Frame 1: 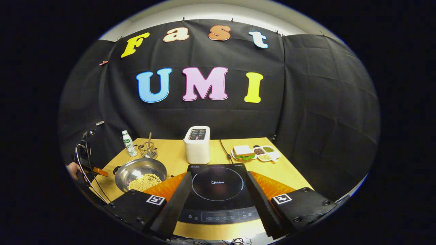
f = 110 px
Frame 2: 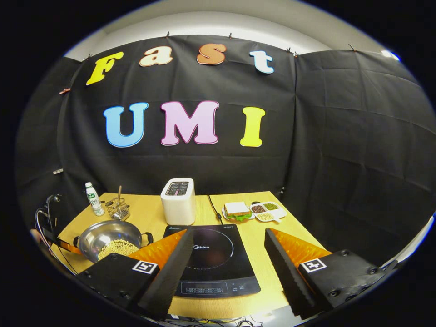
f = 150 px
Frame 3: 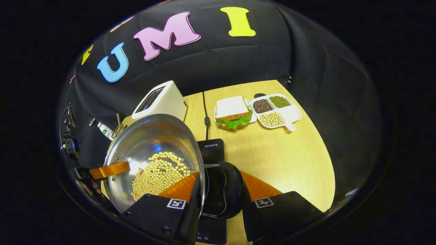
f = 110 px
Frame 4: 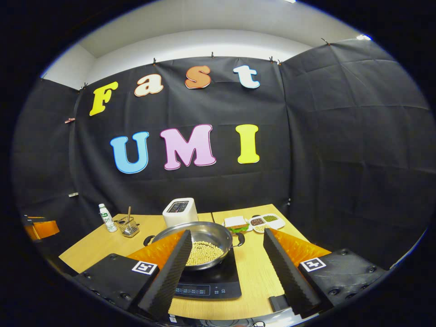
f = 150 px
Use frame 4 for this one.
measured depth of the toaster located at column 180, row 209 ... 632 millimetres
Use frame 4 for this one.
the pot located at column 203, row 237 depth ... 526 millimetres
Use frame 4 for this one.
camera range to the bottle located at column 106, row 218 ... 607 millimetres
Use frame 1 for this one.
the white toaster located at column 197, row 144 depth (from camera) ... 523 millimetres
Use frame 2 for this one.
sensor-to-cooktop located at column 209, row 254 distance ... 369 millimetres
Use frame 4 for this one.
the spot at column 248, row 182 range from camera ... 1094 millimetres
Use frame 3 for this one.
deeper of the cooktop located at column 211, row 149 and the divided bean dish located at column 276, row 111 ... The divided bean dish
